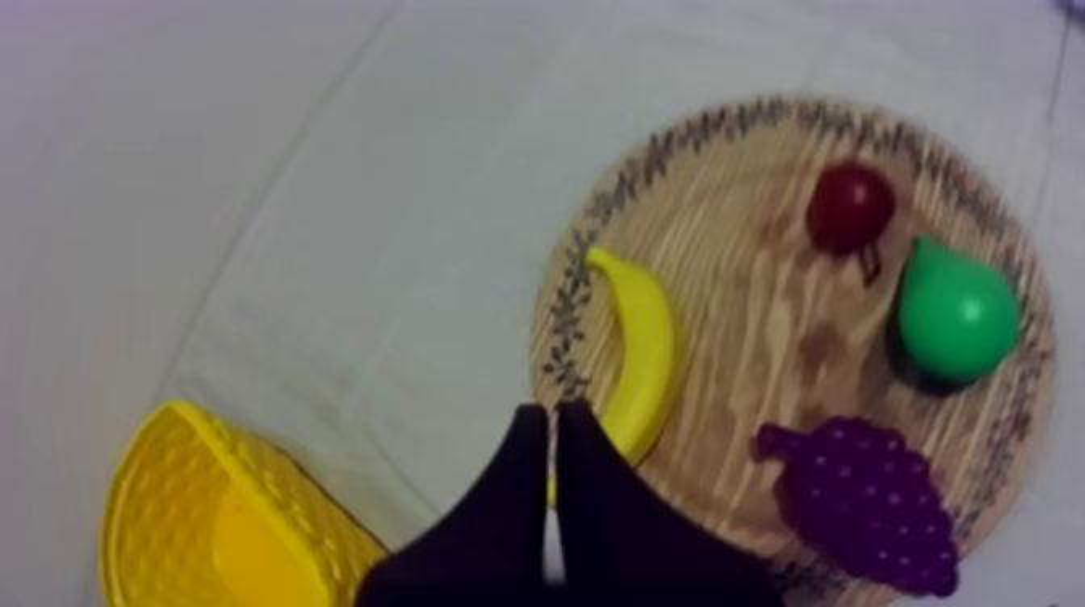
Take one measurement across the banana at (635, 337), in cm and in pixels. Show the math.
Real size: about 11.6 cm
Edges: (629, 262), (645, 455)
Size in pixels = sqrt((645 - 629)^2 + (455 - 262)^2) = 194 px
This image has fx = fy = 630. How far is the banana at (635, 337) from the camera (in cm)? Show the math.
Depth = focal length * real size / size in pixels = 630 * 11.6 / 194 = 37.7 cm
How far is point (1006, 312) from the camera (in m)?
0.261
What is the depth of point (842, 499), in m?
0.279
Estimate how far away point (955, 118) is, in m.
0.352
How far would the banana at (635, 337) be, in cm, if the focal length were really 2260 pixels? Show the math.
Depth = focal length * real size / size in pixels = 2260 * 11.6 / 194 = 135.1 cm
